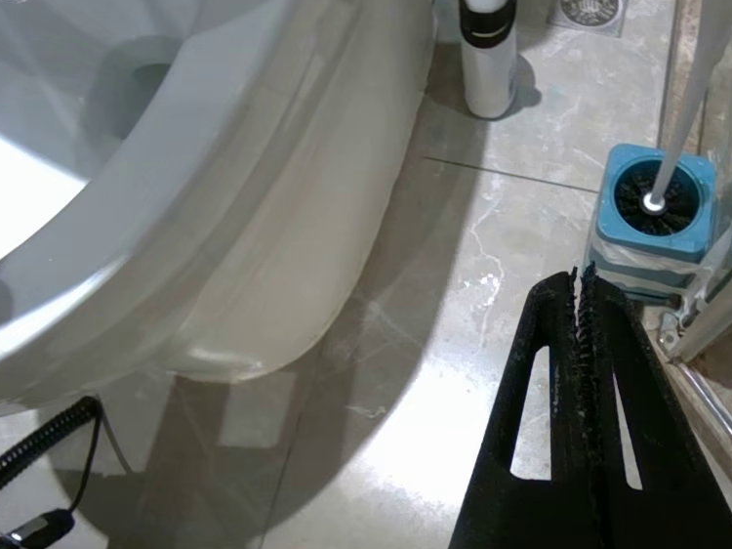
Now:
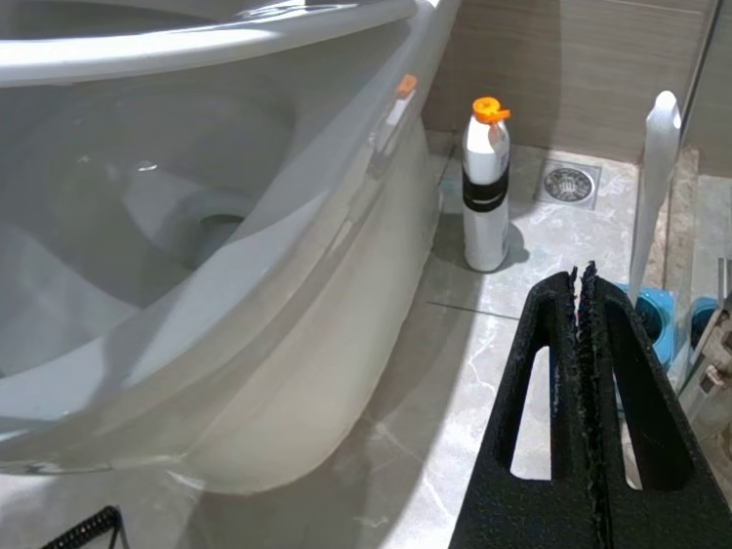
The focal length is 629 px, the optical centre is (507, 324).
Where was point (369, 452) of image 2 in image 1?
[362, 335]
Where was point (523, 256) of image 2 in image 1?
[534, 98]
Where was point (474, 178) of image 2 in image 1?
[474, 4]
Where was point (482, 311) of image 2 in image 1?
[486, 168]
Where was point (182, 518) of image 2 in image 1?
[166, 406]
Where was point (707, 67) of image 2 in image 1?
out of view
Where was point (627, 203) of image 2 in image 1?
[660, 28]
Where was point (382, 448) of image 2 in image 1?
[376, 331]
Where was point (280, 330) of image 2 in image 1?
[225, 237]
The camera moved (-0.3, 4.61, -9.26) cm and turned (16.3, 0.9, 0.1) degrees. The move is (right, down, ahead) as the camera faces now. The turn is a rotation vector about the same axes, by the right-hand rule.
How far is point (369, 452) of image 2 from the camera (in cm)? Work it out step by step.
In image 1: (362, 335)
Lens distortion: small
Corrected for the turn = (362, 335) rotated by (-16.3, -0.9, -0.1) degrees = (345, 521)
Parallax in y = 521 - 452 = 69 px
Pixels from centre = 521 - 324 = 197 px
Depth = (focal length * move down - pixels from centre * move ahead) / parallax = (629 * 4.61 - 197 * (-9.26)) / 69 = (2899.69 - (-1824.22)) / 69 = 4723.91 / 69 = 68.5 cm
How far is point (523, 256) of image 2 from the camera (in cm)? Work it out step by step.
In image 1: (534, 98)
Lens distortion: small
Corrected for the turn = (534, 98) rotated by (-16.3, -0.9, -0.1) degrees = (523, 286)
Parallax in y = 286 - 256 = 30 px
Pixels from centre = 286 - 324 = -38 px
Depth = (focal length * move down - pixels from centre * move ahead) / parallax = (629 * 4.61 - (-38) * (-9.26)) / 30 = (2899.69 - 351.88) / 30 = 2547.81 / 30 = 84.9 cm
